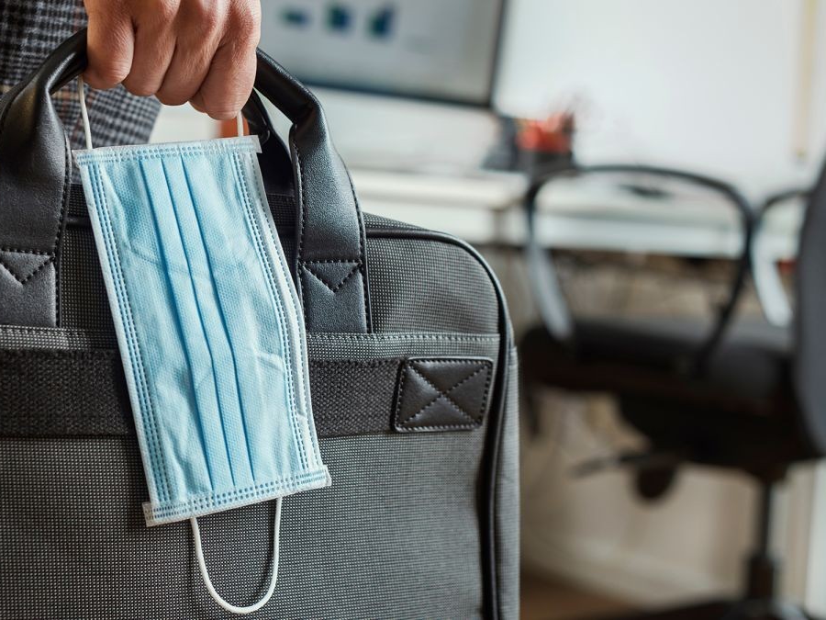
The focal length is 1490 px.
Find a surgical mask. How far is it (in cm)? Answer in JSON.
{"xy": [203, 331], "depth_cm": 69.9}
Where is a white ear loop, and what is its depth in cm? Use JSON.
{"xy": [205, 571], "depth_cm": 69.3}
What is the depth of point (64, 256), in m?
0.684
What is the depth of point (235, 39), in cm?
70.0
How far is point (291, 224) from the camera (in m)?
0.741
